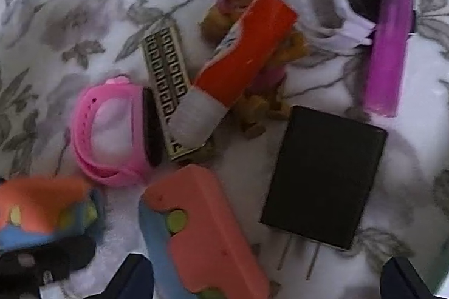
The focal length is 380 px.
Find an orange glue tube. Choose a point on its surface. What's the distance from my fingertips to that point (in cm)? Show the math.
Where the fingertips would meet: at (266, 261), depth ≈ 12.9 cm
Orange glue tube: at (268, 20), depth ≈ 14.7 cm
Ahead = object depth − fingertip depth = 14.7 − 12.9 = 1.8 cm
Right of the fingertips ≈ 0.1 cm
Down from the fingertips ≈ -9.4 cm
Straight-line distance = √(ahead² + right² + down²) = √(1.8² + 0.1² + (-9.4)²) = 9.6 cm
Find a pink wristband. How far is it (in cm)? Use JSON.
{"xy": [137, 167], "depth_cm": 17.1}
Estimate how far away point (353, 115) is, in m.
0.18
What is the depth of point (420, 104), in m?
0.17
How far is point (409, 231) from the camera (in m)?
0.16
